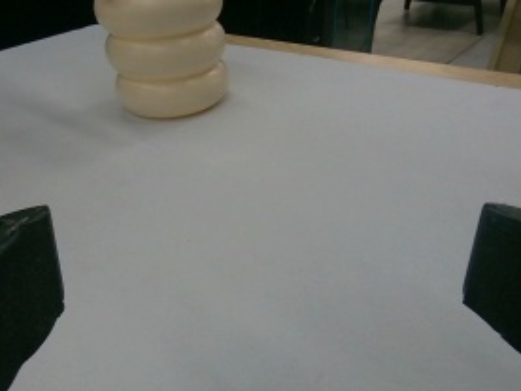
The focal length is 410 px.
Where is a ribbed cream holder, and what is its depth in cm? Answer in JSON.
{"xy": [165, 57], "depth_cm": 31.6}
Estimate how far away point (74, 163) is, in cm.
30.3
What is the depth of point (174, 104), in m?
0.339
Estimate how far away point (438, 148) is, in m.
0.279
